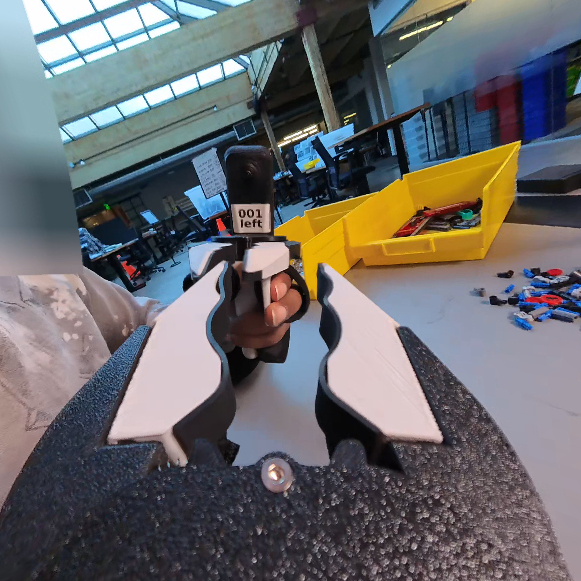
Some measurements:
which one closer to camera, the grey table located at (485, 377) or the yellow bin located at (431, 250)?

grey table

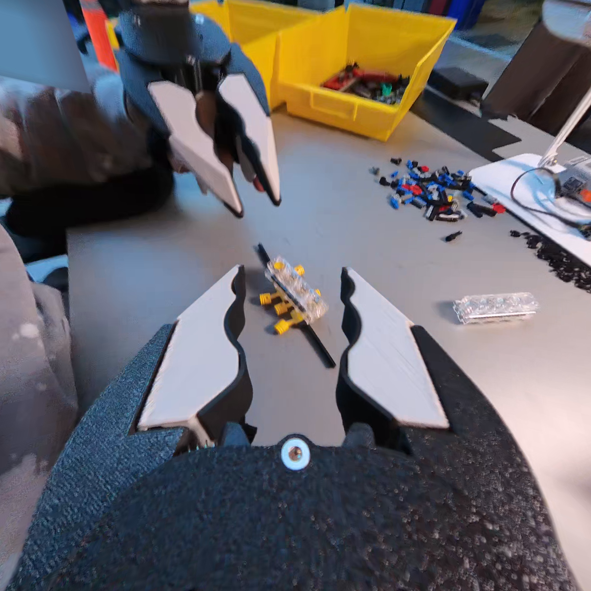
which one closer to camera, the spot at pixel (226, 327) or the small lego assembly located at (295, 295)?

spot at pixel (226, 327)

